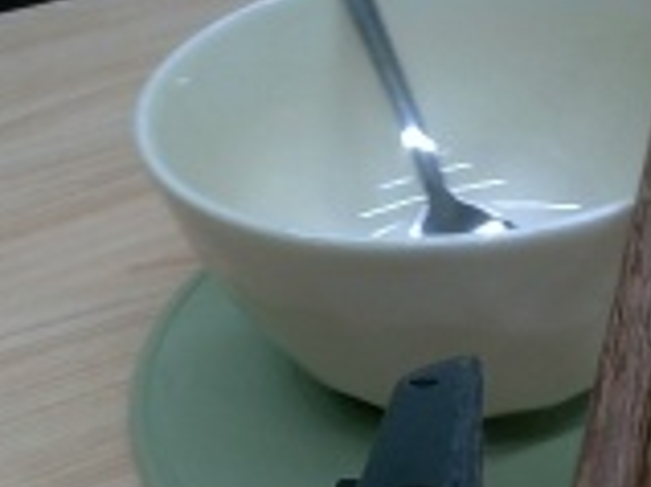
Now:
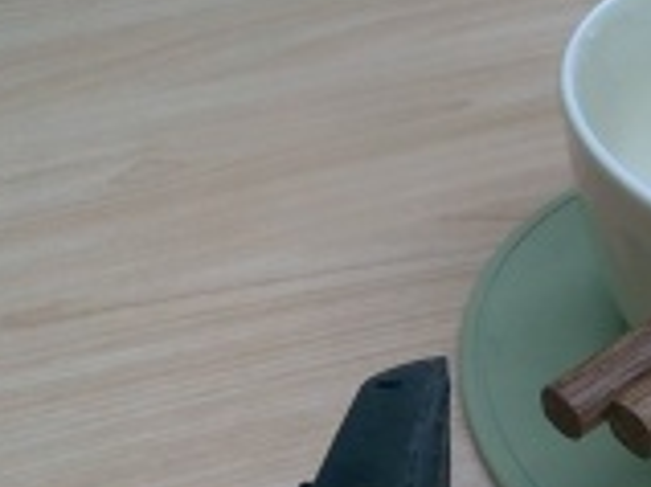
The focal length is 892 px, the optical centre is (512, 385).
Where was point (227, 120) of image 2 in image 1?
out of view
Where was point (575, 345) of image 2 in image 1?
[244, 371]
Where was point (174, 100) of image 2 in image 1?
out of view
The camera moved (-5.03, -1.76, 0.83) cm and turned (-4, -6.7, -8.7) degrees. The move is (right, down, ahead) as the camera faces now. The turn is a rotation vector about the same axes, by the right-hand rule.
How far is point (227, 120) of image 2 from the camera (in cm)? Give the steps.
Match in image 1: out of view, so can't triangulate
Estimated depth ≈ 28.7 cm
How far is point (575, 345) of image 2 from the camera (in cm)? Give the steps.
Match in image 1: (244, 371)
Lens distortion: small
Without the rotation = (244, 371) rotated by (4, 6.7, 8.7) degrees = (363, 278)
Parallax in x = 363 − 575 = -212 px
Pixels from centre = 363 − 512 = -149 px
Depth = (focal length × move right − pixels from centre × move ahead) / parallax = (892 × (-5.03) − (-149) × 0.83) / (-212) = (-4486.76 − (-123.67)) / (-212) = -4363.09 / (-212) = 20.6 cm
